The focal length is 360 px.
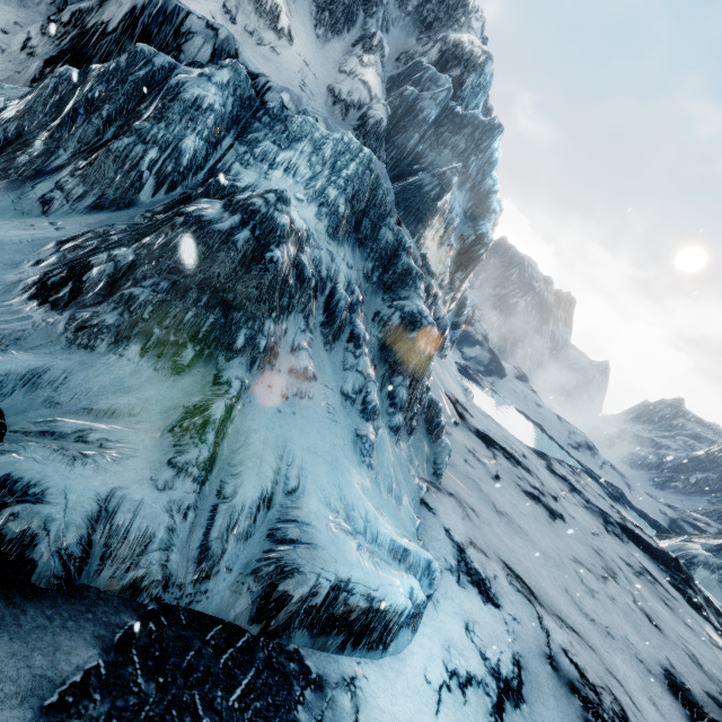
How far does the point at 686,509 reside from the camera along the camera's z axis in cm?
5322

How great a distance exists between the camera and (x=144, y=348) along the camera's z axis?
4359mm

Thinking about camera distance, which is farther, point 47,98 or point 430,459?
point 430,459

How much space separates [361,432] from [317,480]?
162cm

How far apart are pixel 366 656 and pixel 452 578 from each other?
263 cm

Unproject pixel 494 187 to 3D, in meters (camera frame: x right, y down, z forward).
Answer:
(9.10, -11.79, 24.58)

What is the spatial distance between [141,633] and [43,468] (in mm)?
1523

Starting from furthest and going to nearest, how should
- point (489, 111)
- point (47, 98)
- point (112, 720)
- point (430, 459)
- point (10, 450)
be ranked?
point (489, 111) > point (430, 459) > point (47, 98) > point (10, 450) > point (112, 720)

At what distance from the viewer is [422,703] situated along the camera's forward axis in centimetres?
414

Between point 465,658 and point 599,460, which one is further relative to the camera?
point 599,460

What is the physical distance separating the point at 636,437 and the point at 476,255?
246ft

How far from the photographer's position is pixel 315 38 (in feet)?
59.1

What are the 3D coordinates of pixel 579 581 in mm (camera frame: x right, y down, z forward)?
(6023, 6086, 9961)

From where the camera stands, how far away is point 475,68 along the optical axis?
23.5 m

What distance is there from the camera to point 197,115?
625cm

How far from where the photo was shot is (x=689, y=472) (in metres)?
61.2

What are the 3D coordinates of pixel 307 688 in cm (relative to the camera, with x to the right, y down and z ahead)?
(-50, 305, 336)

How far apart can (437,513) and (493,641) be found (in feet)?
7.60

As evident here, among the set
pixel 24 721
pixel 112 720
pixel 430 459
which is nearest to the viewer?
pixel 24 721

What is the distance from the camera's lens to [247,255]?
4883mm

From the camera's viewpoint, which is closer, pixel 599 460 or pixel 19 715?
pixel 19 715

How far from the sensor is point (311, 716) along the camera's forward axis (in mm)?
3145

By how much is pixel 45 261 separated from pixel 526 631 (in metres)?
9.34
